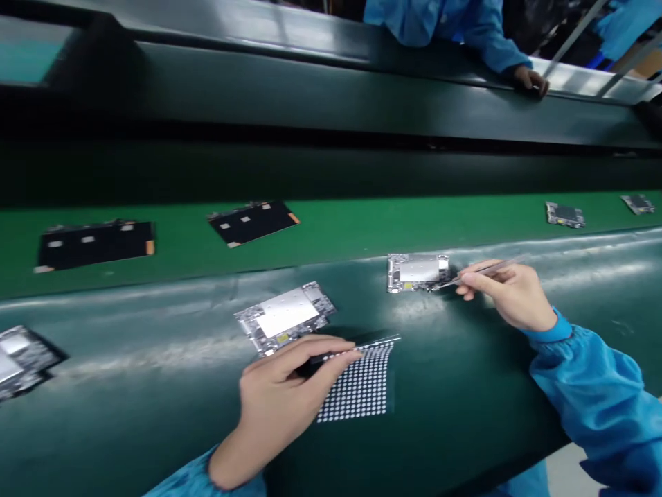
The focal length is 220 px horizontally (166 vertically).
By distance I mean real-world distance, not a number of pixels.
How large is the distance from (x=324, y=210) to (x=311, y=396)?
0.964 ft

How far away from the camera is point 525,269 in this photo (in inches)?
7.67

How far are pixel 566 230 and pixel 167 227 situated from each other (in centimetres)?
64.7

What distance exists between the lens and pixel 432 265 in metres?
0.294

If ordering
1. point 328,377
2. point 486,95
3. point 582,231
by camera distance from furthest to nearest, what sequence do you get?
1. point 486,95
2. point 582,231
3. point 328,377

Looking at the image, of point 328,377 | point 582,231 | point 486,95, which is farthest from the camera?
point 486,95

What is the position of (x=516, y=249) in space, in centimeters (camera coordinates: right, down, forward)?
(30.3, 0.2, 29.0)

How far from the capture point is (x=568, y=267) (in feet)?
0.896

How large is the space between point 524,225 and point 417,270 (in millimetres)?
257

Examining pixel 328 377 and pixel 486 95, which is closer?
pixel 328 377

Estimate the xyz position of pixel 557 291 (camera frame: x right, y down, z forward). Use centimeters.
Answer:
(36.4, 9.7, 26.0)

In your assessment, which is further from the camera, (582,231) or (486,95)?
(486,95)

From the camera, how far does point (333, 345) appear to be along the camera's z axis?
223mm

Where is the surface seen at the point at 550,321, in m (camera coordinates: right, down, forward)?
(0.221, 0.103, 0.167)

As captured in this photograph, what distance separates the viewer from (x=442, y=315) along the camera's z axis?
0.897ft

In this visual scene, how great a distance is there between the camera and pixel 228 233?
1.183 feet

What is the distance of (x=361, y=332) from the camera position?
0.923 ft

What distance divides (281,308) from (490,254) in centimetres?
30.9

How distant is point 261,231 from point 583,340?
431 mm

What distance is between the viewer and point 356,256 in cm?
32.0

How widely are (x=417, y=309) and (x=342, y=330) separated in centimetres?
10.1

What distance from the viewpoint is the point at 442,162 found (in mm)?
431
